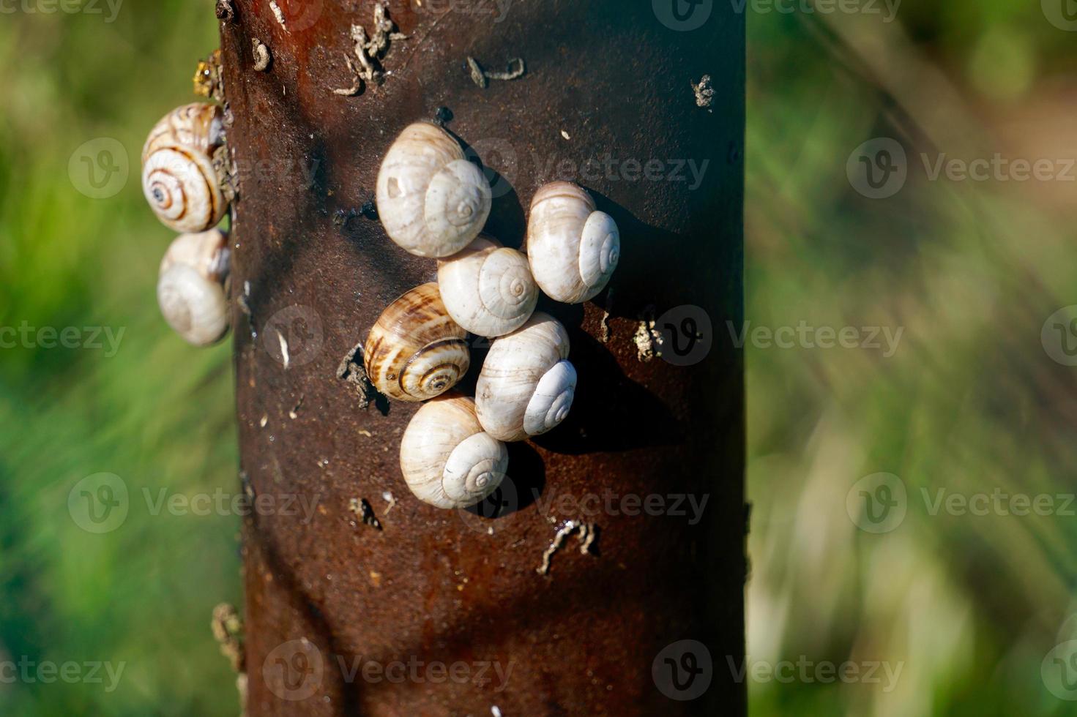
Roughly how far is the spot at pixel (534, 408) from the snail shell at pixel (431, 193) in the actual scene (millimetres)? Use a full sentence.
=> Going straight from the spot at pixel (534, 408) to the snail shell at pixel (431, 193) covers 29 millimetres.
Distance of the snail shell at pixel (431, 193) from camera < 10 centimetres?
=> no
